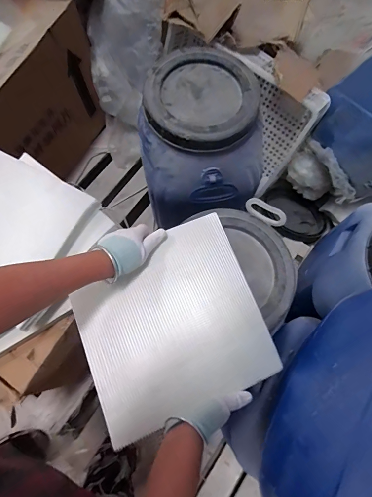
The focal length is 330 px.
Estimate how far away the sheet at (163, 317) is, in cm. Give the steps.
Edges: (87, 363), (251, 290)
Real size ≈ 30.1 cm
Apparent size = √((251 - 87)² + (363 - 290)²) = 180 px
Distance from the camera = focal length · real size / apparent size = 330 · 30.1 / 180 = 55.2 cm
